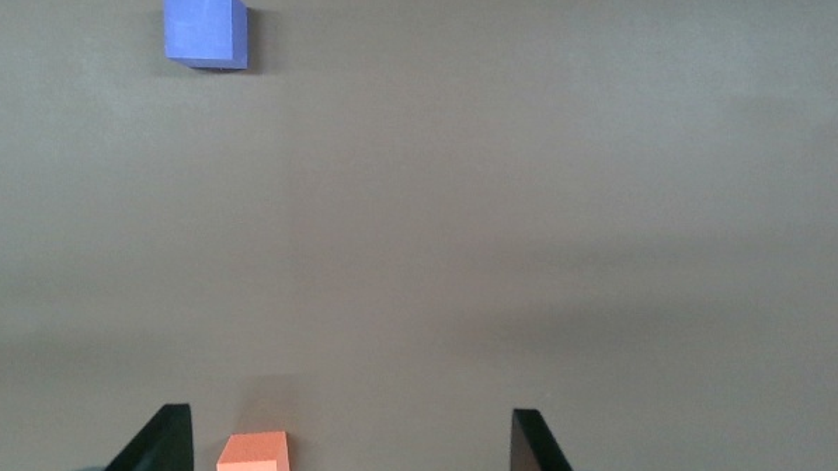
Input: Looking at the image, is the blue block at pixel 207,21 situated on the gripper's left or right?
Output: Left.
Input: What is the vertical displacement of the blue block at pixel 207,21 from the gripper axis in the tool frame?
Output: Up 0.199 m.
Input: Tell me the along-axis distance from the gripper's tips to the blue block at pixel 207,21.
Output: ~0.342 m.
